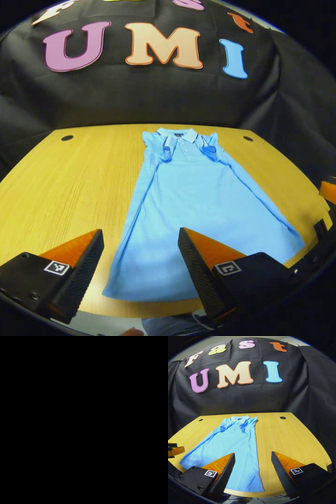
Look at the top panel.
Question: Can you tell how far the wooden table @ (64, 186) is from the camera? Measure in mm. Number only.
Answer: 288

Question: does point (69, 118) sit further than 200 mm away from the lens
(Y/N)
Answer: Y

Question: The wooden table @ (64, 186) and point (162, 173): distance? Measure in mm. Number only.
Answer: 247

